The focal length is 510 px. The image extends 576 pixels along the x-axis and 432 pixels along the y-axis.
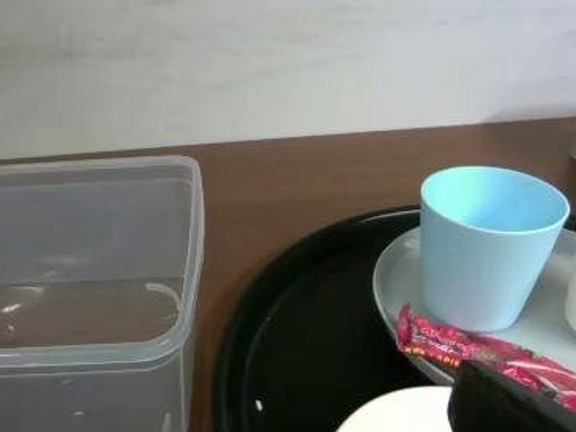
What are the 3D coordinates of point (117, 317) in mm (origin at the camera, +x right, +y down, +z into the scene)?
(-121, 73, 352)

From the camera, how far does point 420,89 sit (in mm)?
625

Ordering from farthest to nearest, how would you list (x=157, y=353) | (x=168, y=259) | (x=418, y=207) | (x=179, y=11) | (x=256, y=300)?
(x=179, y=11) → (x=418, y=207) → (x=168, y=259) → (x=256, y=300) → (x=157, y=353)

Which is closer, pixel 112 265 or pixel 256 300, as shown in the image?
pixel 256 300

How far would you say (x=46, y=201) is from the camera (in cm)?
35.2

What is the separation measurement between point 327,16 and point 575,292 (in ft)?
1.222

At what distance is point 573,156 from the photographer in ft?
1.874

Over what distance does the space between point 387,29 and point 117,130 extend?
32.8 cm

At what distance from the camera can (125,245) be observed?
377 millimetres

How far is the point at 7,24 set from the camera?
20.15 inches

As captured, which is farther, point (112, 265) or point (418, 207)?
point (418, 207)

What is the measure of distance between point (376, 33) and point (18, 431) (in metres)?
0.519

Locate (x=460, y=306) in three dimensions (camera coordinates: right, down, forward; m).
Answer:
(0.102, 0.055, 0.331)

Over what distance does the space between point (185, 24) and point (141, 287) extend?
1.015ft

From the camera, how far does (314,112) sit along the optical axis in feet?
2.035

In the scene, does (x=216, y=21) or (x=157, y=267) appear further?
(x=216, y=21)

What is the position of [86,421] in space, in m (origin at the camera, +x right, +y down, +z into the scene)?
(-0.094, 0.097, 0.228)

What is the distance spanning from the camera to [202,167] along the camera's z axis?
563 millimetres

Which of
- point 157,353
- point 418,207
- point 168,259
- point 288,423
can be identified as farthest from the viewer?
point 418,207

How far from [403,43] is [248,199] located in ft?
0.847

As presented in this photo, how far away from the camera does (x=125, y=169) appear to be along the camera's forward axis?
1.141 ft

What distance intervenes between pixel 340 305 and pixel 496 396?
27.8 centimetres

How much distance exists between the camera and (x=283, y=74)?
1.936ft
